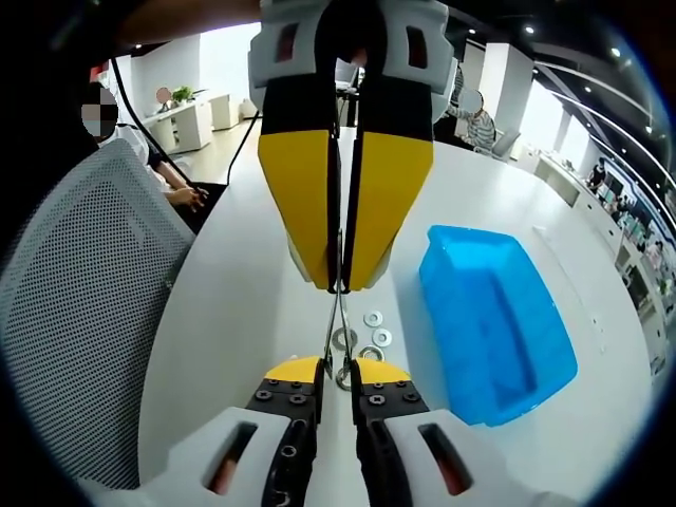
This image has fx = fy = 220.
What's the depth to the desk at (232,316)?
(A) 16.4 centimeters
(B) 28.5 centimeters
A
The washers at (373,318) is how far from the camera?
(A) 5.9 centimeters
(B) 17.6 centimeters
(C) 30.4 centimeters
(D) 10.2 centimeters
B
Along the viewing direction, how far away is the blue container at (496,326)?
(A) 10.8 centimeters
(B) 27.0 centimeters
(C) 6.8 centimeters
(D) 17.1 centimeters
D
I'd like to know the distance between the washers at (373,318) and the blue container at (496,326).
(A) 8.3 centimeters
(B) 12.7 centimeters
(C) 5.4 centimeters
B
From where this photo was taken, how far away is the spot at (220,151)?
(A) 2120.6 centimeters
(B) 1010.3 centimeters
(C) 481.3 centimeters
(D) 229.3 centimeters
D
